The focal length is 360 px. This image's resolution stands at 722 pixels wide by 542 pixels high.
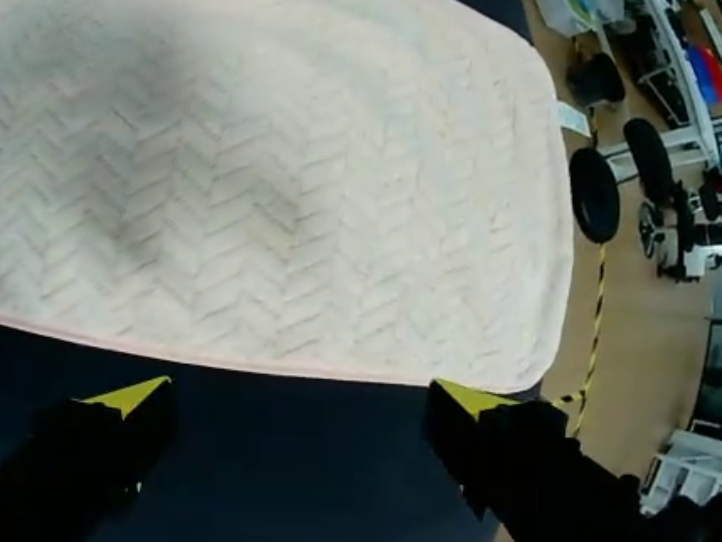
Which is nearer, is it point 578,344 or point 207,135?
point 207,135

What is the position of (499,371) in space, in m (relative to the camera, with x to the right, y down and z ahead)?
(0.113, 0.079, 0.262)

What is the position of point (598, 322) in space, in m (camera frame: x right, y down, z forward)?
(1.130, 0.237, 1.386)

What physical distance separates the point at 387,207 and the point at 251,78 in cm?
12.2

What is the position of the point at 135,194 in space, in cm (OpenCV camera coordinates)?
(-12.9, -4.5, 17.2)

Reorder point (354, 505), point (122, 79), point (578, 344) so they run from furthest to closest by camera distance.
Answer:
point (578, 344) > point (354, 505) > point (122, 79)

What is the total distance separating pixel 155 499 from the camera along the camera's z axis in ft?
0.570

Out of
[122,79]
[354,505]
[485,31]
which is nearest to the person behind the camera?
[122,79]

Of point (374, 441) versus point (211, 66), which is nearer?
point (211, 66)

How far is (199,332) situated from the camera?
186mm

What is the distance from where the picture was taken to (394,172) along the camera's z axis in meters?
0.228

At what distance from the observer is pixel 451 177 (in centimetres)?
24.5

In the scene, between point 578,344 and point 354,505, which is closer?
point 354,505

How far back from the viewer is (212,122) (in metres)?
0.187

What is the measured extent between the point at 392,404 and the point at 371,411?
0.016 metres

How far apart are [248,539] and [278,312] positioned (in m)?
0.177

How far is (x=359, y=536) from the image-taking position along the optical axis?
0.227 meters

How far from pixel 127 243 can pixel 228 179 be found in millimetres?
71

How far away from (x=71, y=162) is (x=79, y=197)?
25 mm

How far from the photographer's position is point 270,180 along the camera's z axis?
0.200m

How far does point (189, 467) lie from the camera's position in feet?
0.602

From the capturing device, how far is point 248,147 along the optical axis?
0.641ft
